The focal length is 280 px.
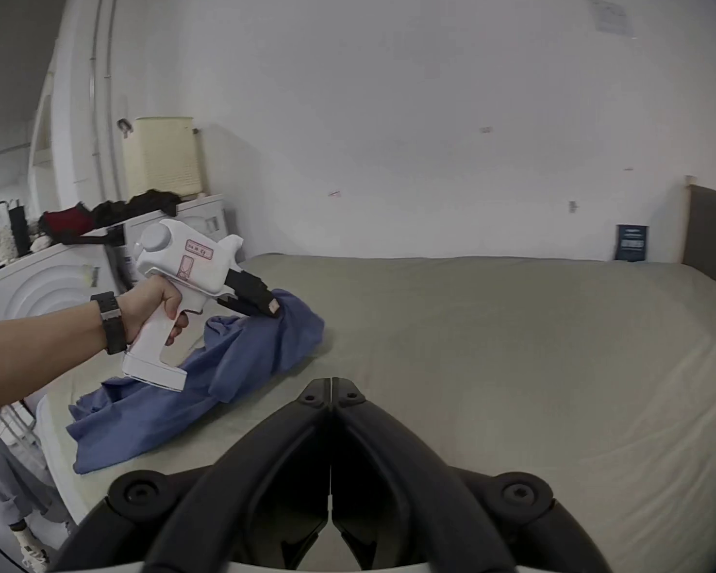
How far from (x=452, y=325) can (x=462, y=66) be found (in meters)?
0.907

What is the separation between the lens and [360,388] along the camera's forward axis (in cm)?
43.9

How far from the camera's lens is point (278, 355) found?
0.448m

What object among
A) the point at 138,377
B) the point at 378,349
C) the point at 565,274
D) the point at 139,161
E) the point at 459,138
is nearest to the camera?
the point at 138,377

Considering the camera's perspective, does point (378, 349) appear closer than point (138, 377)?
No

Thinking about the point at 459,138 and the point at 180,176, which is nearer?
the point at 459,138

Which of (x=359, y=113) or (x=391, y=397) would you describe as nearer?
(x=391, y=397)

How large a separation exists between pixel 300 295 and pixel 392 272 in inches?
12.31

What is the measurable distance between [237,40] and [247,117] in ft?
1.570

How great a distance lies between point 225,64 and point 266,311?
1483 mm

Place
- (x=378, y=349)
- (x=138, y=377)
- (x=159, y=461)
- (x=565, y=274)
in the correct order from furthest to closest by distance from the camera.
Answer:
(x=565, y=274) → (x=378, y=349) → (x=159, y=461) → (x=138, y=377)

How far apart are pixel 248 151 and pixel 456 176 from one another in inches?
39.49

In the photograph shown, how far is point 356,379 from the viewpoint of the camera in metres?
0.461

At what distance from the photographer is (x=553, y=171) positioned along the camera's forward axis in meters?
0.789

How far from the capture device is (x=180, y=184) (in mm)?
1170

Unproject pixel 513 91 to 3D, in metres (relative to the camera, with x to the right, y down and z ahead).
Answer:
(0.579, -0.674, 0.720)

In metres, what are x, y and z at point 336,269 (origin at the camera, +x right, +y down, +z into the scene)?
(-0.077, -0.063, 0.998)

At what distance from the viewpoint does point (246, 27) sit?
0.902 metres

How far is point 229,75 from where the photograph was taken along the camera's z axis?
105.4cm

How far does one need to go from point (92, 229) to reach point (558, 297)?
1527 millimetres

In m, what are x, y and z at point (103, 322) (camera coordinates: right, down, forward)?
(-0.277, 0.047, 0.213)

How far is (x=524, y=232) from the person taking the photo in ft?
3.013

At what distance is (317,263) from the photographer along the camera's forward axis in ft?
3.527
